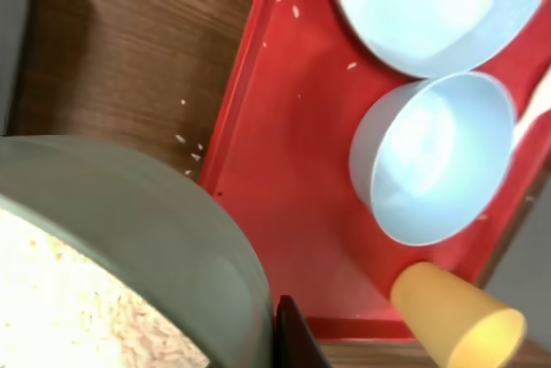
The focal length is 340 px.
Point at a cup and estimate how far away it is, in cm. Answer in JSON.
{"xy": [468, 328], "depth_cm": 24.5}
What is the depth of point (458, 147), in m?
0.265
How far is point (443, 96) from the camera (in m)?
0.246
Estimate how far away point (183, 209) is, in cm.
7.8
